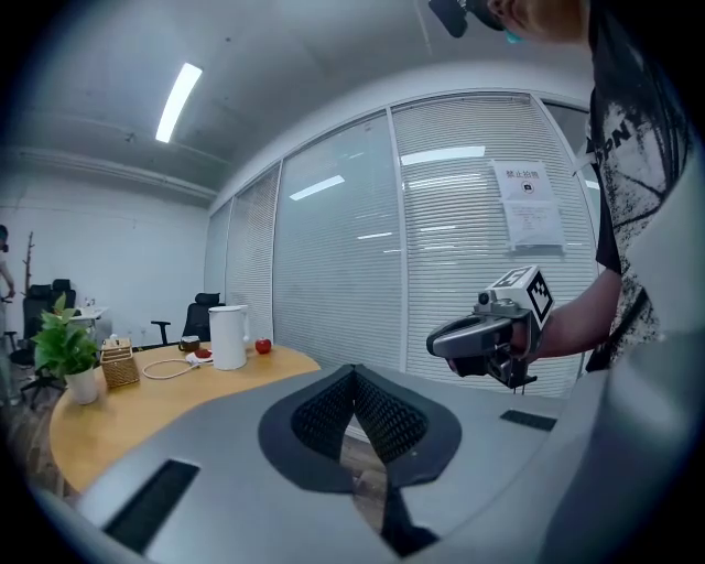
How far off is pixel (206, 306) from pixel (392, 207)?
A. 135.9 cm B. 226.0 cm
B. 226.0 cm
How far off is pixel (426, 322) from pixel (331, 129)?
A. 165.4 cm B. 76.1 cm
A. 165.4 cm
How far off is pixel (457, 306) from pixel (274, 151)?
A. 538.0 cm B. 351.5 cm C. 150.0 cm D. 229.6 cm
D. 229.6 cm
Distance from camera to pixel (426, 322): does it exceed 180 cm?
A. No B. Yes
A. No
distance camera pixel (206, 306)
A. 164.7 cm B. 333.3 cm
A. 164.7 cm
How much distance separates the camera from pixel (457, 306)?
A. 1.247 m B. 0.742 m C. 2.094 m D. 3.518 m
B. 0.742 m
